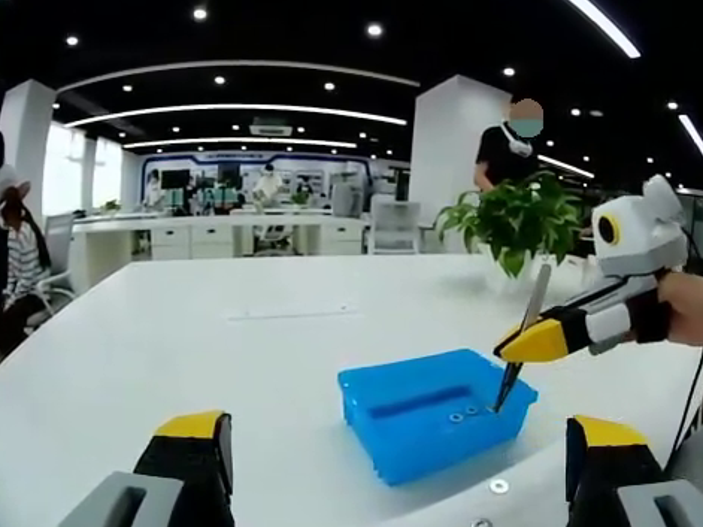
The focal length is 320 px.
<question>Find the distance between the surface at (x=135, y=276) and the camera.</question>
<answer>Around 787 millimetres</answer>
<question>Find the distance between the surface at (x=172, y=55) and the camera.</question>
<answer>Around 2701 millimetres</answer>
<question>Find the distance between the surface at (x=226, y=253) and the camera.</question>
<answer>Around 2581 millimetres</answer>
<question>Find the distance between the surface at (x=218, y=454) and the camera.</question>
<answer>Around 75 millimetres</answer>
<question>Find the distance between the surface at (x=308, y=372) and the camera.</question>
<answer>Around 394 millimetres</answer>
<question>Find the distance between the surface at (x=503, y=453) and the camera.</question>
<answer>Around 234 millimetres</answer>
